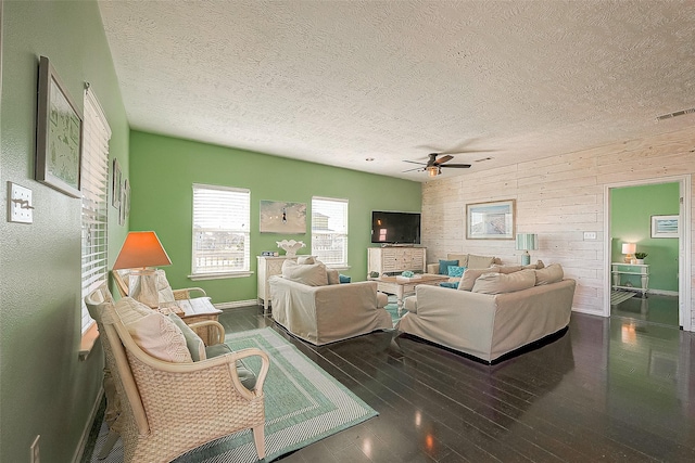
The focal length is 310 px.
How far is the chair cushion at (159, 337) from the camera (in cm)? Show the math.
Edge pixels: (153, 311), (180, 362)
Real size ≈ 27.8 cm
Size in the image = √((180 - 153)² + (362 - 311)²) = 58 px
Depth = focal length · real size / size in the image = 310 · 27.8 / 58 = 148.6 cm
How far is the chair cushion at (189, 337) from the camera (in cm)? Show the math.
Edge pixels: (172, 312), (198, 361)
Real size ≈ 31.3 cm
Size in the image = √((198 - 172)² + (361 - 312)²) = 55 px
Depth = focal length · real size / size in the image = 310 · 31.3 / 55 = 176.4 cm
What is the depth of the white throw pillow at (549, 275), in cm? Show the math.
Edge pixels: (535, 277), (563, 271)
Real size ≈ 35.4 cm
Size in the image = √((563 - 535)² + (277 - 271)²) = 29 px
Depth = focal length · real size / size in the image = 310 · 35.4 / 29 = 378.4 cm
